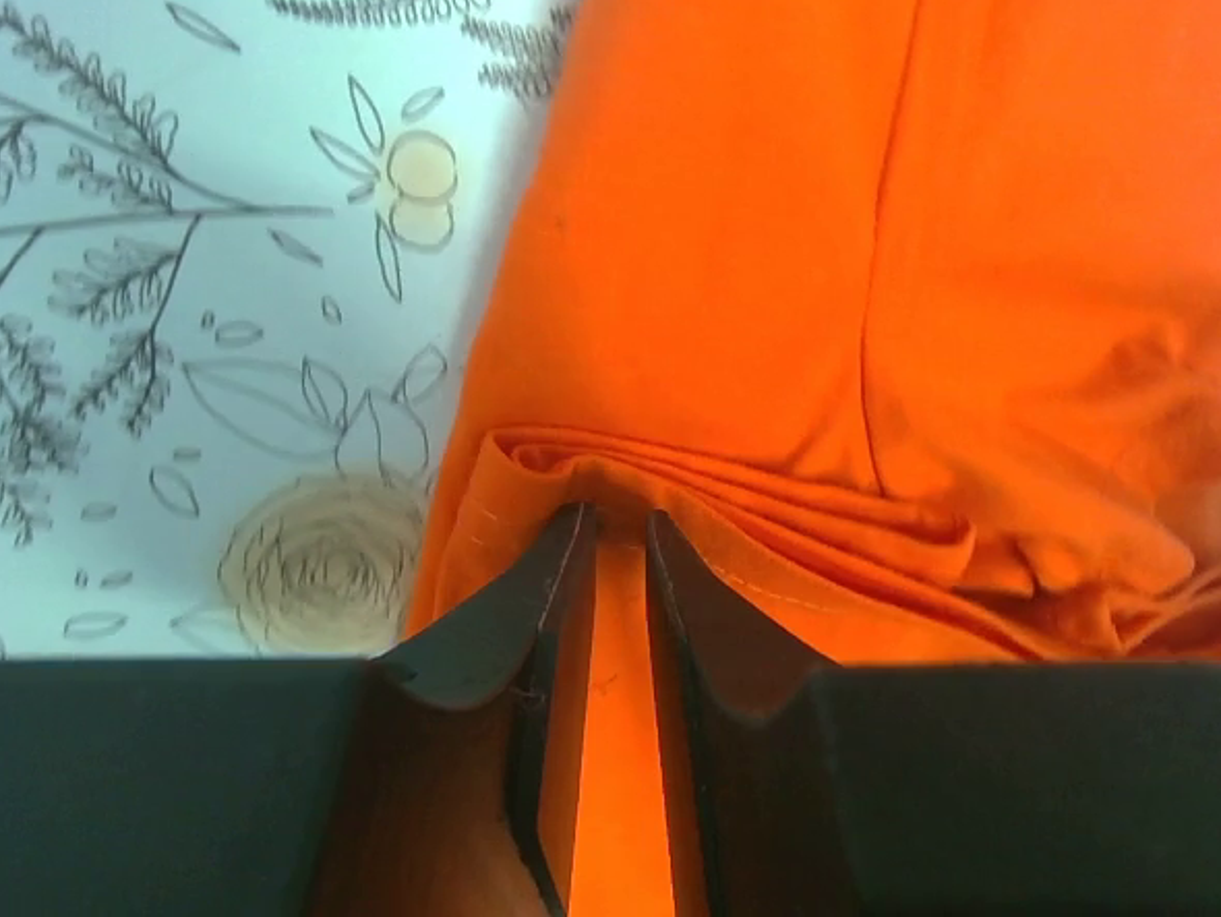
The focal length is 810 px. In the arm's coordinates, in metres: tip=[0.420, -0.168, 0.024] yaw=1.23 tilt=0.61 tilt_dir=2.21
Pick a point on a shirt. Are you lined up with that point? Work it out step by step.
Shirt: pixel (803, 237)
Going straight down, the gripper lands at: (613, 526)
Error right in the image: about 0.035 m
Error up in the image: about 0.051 m
Image right, in the arm's axes = (cos(yaw), sin(yaw)) = (cos(1.23), sin(1.23)) = (0.334, 0.942)
Image up, in the arm's axes = (-sin(yaw), cos(yaw)) = (-0.942, 0.334)
Move = error right * image right + error up * image up = 0.035 * (0.334, 0.942) + 0.051 * (-0.942, 0.334) = (-0.036, 0.050) m
Goal = tip + move = (0.420, -0.168) + (-0.036, 0.050) = (0.384, -0.118) m
Distance to move = sqrt((-0.036)^2 + 0.050^2) = 0.062 m
Lined up (within 0.02 m)? 0.062 >= 0.02, so no
